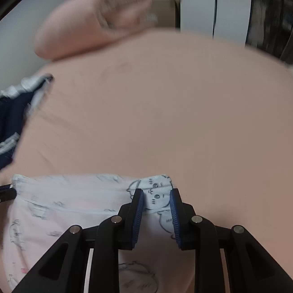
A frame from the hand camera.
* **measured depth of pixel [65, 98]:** 25.4 centimeters
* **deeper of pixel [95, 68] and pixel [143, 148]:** pixel [95, 68]
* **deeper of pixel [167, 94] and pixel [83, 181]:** pixel [167, 94]
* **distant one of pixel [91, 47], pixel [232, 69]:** pixel [91, 47]
